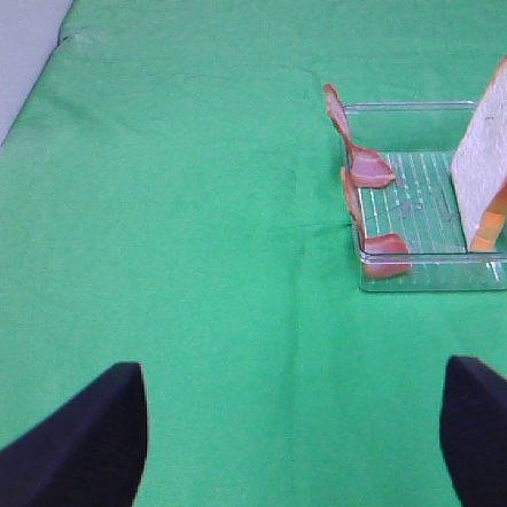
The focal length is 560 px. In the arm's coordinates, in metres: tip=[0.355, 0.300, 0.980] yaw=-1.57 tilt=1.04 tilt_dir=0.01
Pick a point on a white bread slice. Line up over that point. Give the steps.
White bread slice: pixel (506, 137)
Spot straight below the gripper: below the picture
Error right in the picture: about 0.161 m
Error up in the picture: about 0.278 m
Picture right, in the arm's axes = (cos(yaw), sin(yaw)) = (cos(-1.57), sin(-1.57)) = (0.001, -1.000)
Picture up, in the arm's axes = (-sin(yaw), cos(yaw)) = (1.000, 0.001)
Move = error right * picture right + error up * picture up = 0.161 * (0.001, -1.000) + 0.278 * (1.000, 0.001) = (0.278, -0.161) m
New position = tip + move = (0.355, 0.300) + (0.278, -0.161) = (0.633, 0.139) m
Length of the move = sqrt(0.278^2 + (-0.161)^2) = 0.321 m
Lined up to begin with (within 0.02 m)? 0.321 >= 0.02, so no
